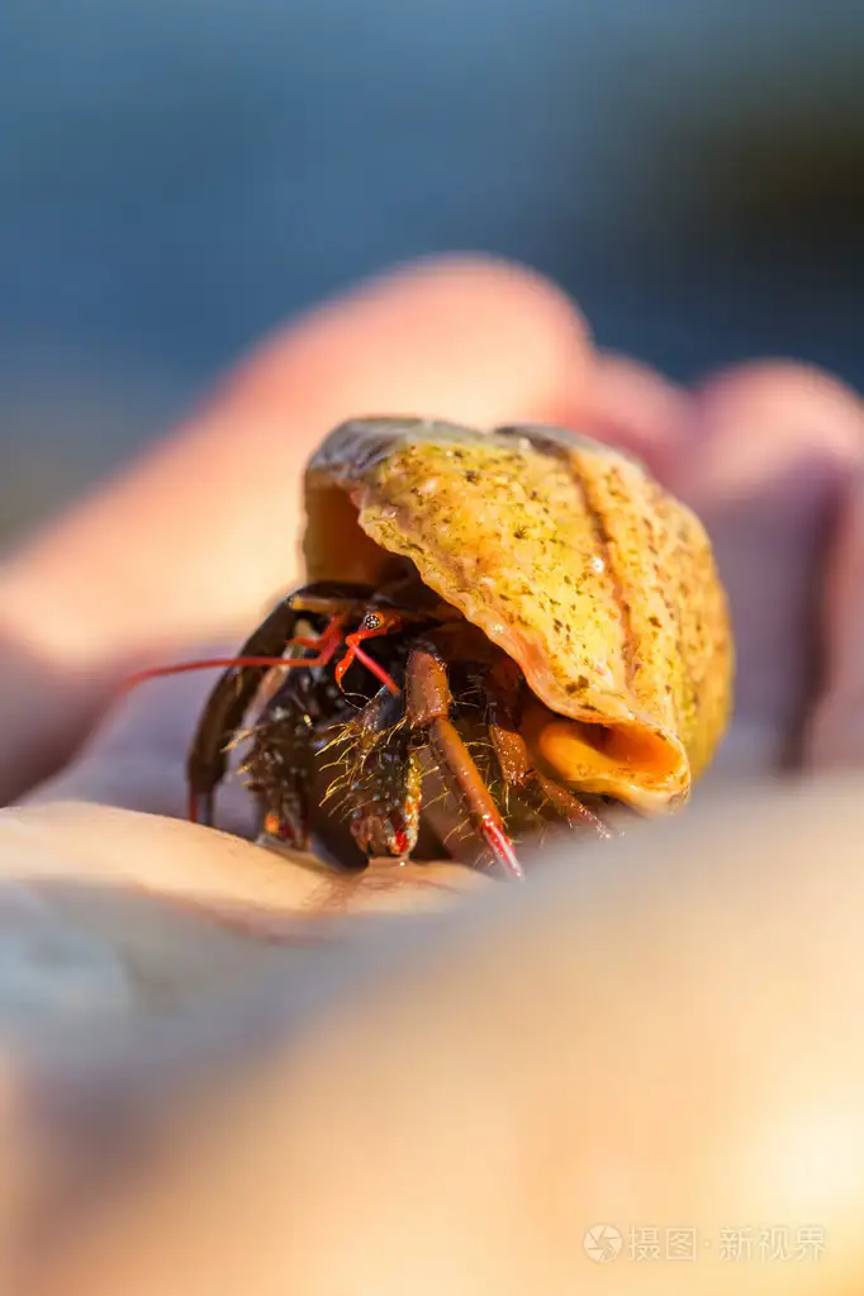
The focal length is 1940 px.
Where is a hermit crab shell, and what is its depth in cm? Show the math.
Location: (545, 585)
Endpoints: (347, 423), (721, 730)
Span in the image = √((721 − 347)² + (730 − 423)²) = 484 px
Physical span ≈ 2.7 cm
Distance from the camera = focal length × physical span ÷ span in the image = 1940 × 2.7 ÷ 484 = 10.8 cm
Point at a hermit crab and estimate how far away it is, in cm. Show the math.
Location: (475, 646)
Endpoints: (191, 748), (712, 565)
Span in the image = √((712 − 191)² + (748 − 565)²) = 552 px
Physical span ≈ 3.1 cm
Distance from the camera = focal length × physical span ÷ span in the image = 1940 × 3.1 ÷ 552 = 10.9 cm
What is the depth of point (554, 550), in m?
0.106
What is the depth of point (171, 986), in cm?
8.2
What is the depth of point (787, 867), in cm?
7.7
